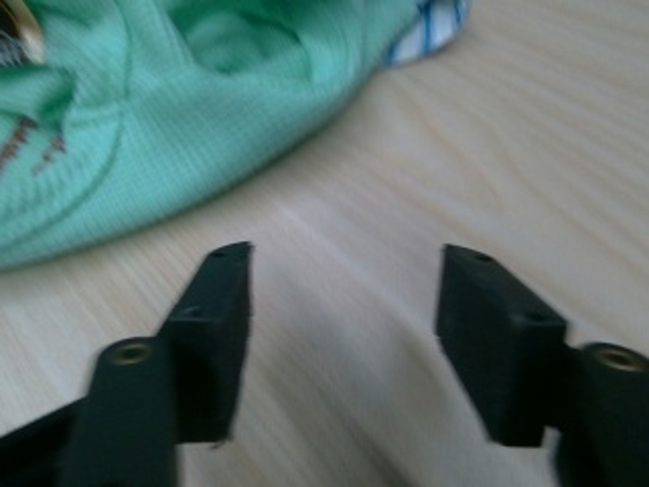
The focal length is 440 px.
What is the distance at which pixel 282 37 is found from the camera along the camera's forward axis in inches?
6.65

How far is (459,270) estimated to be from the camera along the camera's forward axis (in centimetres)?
8.8

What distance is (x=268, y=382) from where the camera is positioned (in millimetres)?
116

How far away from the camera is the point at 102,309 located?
0.12 metres

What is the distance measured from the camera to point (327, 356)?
11.9 cm

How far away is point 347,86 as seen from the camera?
0.15m

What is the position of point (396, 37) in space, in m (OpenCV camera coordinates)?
(0.029, -0.084, 0.180)

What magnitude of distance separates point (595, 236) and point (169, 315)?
0.13 meters

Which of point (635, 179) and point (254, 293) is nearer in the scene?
point (254, 293)

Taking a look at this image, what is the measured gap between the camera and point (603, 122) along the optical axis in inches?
6.48

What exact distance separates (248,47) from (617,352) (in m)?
0.15

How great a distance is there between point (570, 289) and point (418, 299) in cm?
4.5

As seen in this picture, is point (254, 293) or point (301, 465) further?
point (254, 293)

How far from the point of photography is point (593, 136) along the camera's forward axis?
161mm

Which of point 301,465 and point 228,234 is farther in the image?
point 228,234

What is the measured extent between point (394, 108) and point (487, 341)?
0.365 feet

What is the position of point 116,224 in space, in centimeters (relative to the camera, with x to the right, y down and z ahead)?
(-6.3, -0.6, 13.1)

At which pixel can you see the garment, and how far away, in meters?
[76,153], 0.130 meters
